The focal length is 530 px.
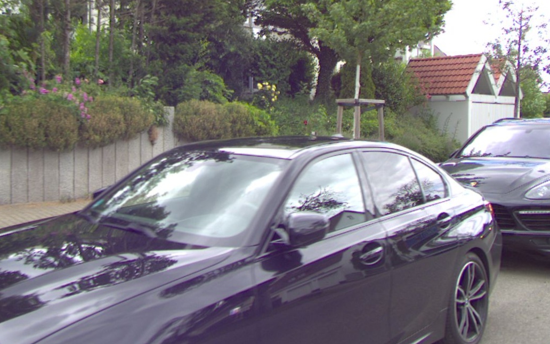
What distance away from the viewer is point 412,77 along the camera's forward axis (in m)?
18.7

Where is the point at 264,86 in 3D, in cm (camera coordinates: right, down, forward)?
(-36, -252, 1627)

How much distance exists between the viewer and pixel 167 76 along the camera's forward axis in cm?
1050

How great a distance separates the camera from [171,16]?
10.2 m

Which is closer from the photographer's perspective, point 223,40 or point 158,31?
point 158,31

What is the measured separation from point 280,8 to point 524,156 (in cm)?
1129

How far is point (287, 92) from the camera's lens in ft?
58.9

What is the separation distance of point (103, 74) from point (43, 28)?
5.10 feet

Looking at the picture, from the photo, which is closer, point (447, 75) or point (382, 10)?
point (382, 10)

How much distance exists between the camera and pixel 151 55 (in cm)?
1036

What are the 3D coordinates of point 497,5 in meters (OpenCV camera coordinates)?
(5.17, -3.81, 13.22)

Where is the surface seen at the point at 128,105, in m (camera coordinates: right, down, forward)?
(-2.51, -1.08, 8.79)

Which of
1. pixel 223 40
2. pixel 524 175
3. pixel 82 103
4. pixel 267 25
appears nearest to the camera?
pixel 524 175

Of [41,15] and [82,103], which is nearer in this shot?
[82,103]

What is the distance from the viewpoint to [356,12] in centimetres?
893

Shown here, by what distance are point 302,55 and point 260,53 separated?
4929 millimetres

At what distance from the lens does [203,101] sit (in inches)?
395

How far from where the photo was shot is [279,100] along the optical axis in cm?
1664

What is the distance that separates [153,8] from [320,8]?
133 inches

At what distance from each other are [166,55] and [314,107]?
7.32 m

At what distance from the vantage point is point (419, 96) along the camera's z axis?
1892cm

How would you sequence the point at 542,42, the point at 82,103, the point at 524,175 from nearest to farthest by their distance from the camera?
the point at 524,175 → the point at 82,103 → the point at 542,42

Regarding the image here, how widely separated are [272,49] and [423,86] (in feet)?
17.7
